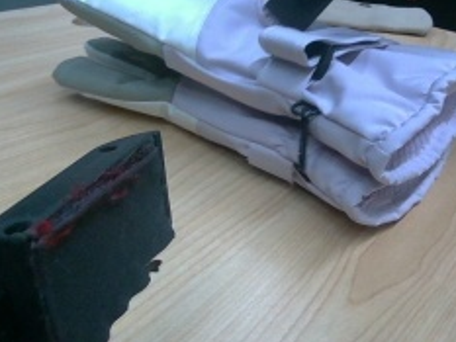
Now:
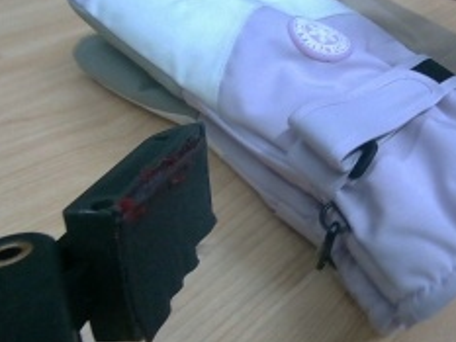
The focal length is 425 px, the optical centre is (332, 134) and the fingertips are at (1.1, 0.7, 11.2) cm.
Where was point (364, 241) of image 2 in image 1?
[331, 113]
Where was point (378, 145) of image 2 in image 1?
[333, 55]
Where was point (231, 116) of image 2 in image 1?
[208, 57]
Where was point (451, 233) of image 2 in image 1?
[402, 99]
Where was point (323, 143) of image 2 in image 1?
[288, 42]
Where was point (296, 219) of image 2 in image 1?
[268, 155]
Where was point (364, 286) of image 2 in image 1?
[337, 174]
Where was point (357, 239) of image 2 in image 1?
[325, 116]
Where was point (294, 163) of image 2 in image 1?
[264, 82]
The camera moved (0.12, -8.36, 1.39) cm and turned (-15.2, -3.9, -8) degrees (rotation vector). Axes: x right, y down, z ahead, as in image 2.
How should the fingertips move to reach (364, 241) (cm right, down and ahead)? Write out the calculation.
Same point in image 1: (331, 113)
Lens distortion: small
Without the rotation = (331, 113) rotated by (15.2, 3.9, 8) degrees = (372, -2)
Shift in y = -2 - 241 = -243 px
Pixels from centre = -2 - 134 = -136 px
Depth = (focal length * move down - pixels from centre * move ahead) / shift = (425 * (-8.36) - (-136) * 1.39) / (-243) = (-3553 - (-189.04)) / (-243) = -3363.96 / (-243) = 13.8 cm
Right of the camera = (x - centre x) * depth / focal length = (364 - 332) * 13.8 / 425 = 1.0 cm
Down from the camera = (y - centre y) * depth / focal length = (241 - 134) * 13.8 / 425 = 3.5 cm
Offset = (right, down, depth) - fingertips = (1.0, 3.5, 13.8) - (1.1, 0.7, 11.2) = (-0.1, 2.8, 2.6) cm
If I closed now, would that point be between the fingertips? no
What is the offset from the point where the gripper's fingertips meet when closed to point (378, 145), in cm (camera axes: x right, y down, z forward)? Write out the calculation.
Same point in image 1: (333, 55)
Lens distortion: small
Without the rotation = (333, 55) rotated by (15.2, 3.9, 8) degrees = (384, -68)
Shift in y = -68 - 145 = -213 px
Pixels from centre = -68 - 134 = -202 px
Depth = (focal length * move down - pixels from centre * move ahead) / shift = (425 * (-8.36) - (-202) * 1.39) / (-213) = (-3553 - (-280.78)) / (-213) = -3272.22 / (-213) = 15.4 cm
Right of the camera = (x - centre x) * depth / focal length = (378 - 332) * 15.4 / 425 = 1.7 cm
Down from the camera = (y - centre y) * depth / focal length = (145 - 134) * 15.4 / 425 = 0.4 cm
Offset = (right, down, depth) - fingertips = (1.7, 0.4, 15.4) - (1.1, 0.7, 11.2) = (0.6, -0.3, 4.2) cm
If I closed now, would that point be between the fingertips? no
